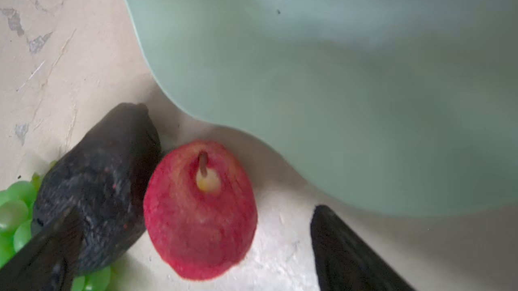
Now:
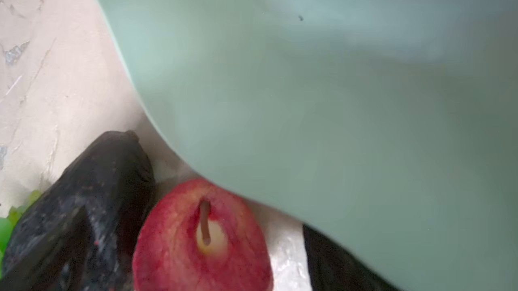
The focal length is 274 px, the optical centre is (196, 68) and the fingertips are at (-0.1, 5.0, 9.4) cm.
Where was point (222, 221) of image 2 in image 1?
[216, 169]
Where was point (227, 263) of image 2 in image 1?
[220, 196]
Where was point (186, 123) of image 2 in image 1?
[182, 81]
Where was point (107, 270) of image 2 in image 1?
[122, 209]
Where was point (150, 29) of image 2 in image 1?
[161, 9]
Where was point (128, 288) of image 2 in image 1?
[138, 228]
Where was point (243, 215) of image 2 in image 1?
[234, 165]
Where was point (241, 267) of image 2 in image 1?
[231, 200]
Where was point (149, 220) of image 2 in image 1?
[158, 167]
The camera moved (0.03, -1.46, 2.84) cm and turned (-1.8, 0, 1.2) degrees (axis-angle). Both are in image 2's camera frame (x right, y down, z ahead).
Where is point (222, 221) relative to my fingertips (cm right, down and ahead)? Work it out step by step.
Match in image 1: (216, 169)
Lens distortion: small
Corrected for the turn = (216, 169) rotated by (1.8, 0, -1.2) degrees = (218, 159)
Parallax in y = 159 − 221 = -62 px
Pixels from centre = 159 − 68 = 91 px
Depth = (focal length × move down − pixels from centre × move ahead) ÷ parallax = (274 × (-1.46) − 91 × 2.84) ÷ (-62) = (-400.04 − 258.44) ÷ (-62) = -658.48 ÷ (-62) = 10.6 cm
Right of the camera ≈ 1.0 cm
Down from the camera ≈ 5.6 cm
Offset = (right, down, depth) − fingertips = (1.0, 5.6, 10.6) − (-0.1, 5.0, 9.4) = (1.1, 0.6, 1.2) cm
Between the fingers? maybe
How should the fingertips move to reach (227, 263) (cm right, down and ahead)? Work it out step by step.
Match in image 1: (220, 196)
Lens distortion: small
Corrected for the turn = (220, 196) rotated by (1.8, 0, -1.2) degrees = (222, 185)
Parallax in y = 185 − 263 = -78 px
Pixels from centre = 185 − 68 = 117 px
Depth = (focal length × move down − pixels from centre × move ahead) ÷ parallax = (274 × (-1.46) − 117 × 2.84) ÷ (-78) = (-400.04 − 332.28) ÷ (-78) = -732.32 ÷ (-78) = 9.4 cm
Right of the camera ≈ 1.1 cm
Down from the camera ≈ 6.3 cm
Offset = (right, down, depth) − fingertips = (1.1, 6.3, 9.4) − (-0.1, 5.0, 9.4) = (1.2, 1.3, 0.0) cm
Between the fingers? maybe
